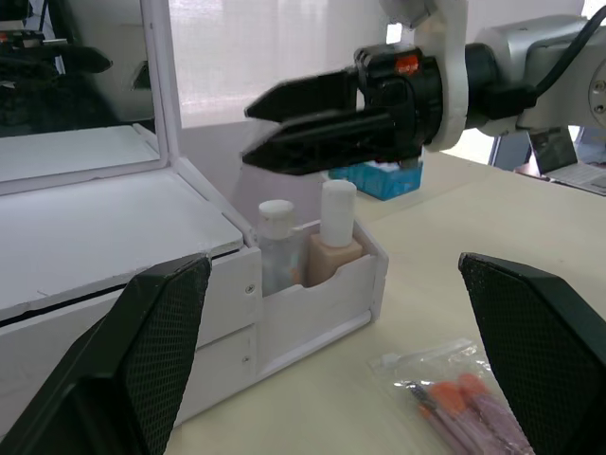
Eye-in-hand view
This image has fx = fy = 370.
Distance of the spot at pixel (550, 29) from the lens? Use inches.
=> 8.0 inches
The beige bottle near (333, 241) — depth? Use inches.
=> 10.9 inches
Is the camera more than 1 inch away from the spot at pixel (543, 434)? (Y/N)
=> Y
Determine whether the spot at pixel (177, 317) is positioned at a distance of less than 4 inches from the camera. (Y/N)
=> Y
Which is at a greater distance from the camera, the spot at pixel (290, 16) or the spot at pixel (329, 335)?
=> the spot at pixel (290, 16)
